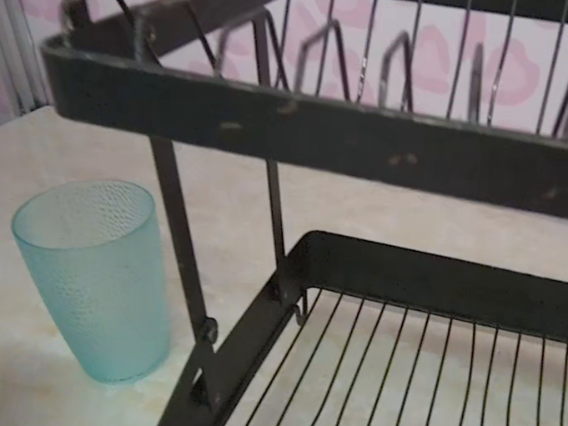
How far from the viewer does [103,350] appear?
1.281 ft

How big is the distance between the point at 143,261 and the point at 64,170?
0.355 m

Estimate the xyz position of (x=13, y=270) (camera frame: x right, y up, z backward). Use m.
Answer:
(-0.224, -0.051, -0.533)

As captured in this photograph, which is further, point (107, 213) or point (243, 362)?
point (107, 213)

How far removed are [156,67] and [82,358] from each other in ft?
0.962

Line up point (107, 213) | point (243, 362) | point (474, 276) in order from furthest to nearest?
point (107, 213) > point (474, 276) > point (243, 362)

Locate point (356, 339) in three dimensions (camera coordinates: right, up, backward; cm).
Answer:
(5.9, -9.4, -42.7)

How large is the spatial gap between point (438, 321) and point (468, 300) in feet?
0.159

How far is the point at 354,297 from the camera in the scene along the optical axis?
0.471 meters

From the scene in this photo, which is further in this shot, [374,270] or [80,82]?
[374,270]

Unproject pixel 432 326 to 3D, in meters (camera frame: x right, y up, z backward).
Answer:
(0.122, -0.088, -0.435)

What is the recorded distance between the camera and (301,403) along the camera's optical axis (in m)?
0.380

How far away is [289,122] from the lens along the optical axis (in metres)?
0.148

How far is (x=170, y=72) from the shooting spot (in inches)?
6.22

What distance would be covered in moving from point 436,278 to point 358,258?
61 mm

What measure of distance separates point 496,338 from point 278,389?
0.167m

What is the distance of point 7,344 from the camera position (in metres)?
0.454

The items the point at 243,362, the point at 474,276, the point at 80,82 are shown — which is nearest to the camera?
the point at 80,82

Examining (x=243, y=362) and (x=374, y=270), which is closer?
(x=243, y=362)

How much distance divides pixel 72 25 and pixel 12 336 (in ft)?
1.129

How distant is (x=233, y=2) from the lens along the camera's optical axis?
0.269 m

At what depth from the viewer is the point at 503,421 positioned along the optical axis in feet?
1.152

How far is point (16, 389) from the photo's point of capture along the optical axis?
417 millimetres
